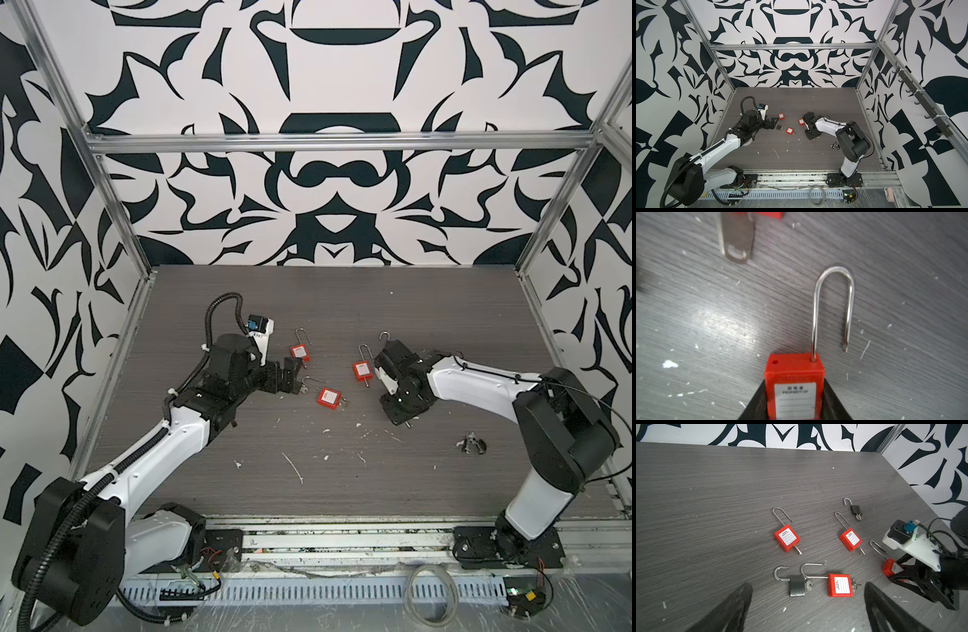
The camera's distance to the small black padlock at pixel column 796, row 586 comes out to 0.22m.
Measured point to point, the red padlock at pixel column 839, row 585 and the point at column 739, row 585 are 0.19m apart.
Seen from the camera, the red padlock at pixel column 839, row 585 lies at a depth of 0.23m.
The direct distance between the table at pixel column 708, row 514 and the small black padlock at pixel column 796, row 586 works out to 0.24m.
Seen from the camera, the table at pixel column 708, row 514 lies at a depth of 0.25m.
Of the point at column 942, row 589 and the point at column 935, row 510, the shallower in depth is the point at column 942, row 589.
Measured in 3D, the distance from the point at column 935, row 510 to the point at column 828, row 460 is 0.57m.
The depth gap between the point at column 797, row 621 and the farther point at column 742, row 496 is 0.09m.
